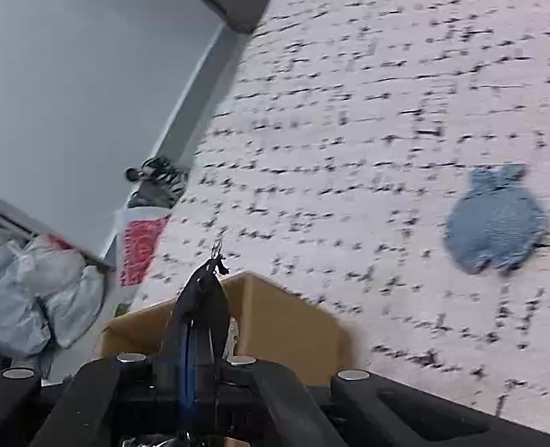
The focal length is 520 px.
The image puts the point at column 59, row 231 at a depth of one hundred thirty-six centimetres.
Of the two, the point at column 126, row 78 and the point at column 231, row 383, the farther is the point at column 126, row 78.
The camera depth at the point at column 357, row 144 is forty centimetres.
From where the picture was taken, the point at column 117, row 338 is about thirty-six centimetres away.
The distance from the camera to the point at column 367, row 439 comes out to eight centimetres.
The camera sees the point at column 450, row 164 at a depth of thirty-three centimetres.
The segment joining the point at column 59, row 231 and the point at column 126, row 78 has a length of forty-nine centimetres.
